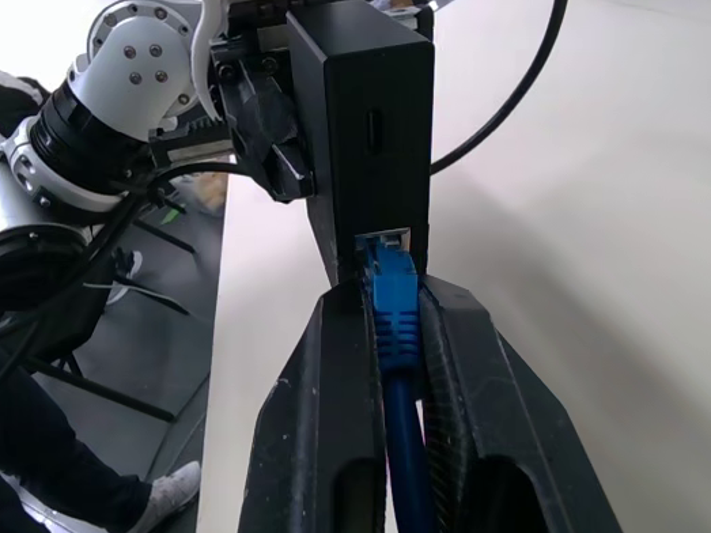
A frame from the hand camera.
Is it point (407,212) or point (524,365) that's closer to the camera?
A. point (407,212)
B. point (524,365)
B

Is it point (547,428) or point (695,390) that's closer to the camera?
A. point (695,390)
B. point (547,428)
B

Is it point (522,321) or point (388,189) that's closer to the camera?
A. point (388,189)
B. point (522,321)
A

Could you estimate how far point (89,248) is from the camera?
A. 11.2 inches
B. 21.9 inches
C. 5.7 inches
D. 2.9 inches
A

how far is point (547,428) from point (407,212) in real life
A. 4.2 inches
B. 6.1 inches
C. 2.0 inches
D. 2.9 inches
C

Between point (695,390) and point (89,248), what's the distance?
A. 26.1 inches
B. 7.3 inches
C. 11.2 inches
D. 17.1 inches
C

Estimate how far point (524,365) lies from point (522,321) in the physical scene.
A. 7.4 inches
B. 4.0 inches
A

